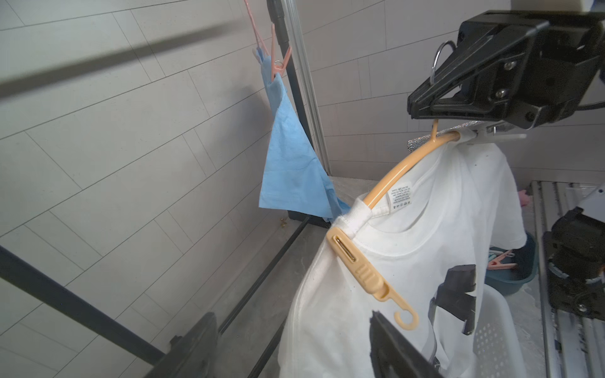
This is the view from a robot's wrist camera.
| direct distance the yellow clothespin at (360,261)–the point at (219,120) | 60 cm |
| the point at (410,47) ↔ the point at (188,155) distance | 73 cm |
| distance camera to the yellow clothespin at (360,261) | 15 cm |
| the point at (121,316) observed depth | 51 cm |
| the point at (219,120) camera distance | 62 cm |
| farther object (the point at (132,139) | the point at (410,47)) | the point at (410,47) |
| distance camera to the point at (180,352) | 7 cm |
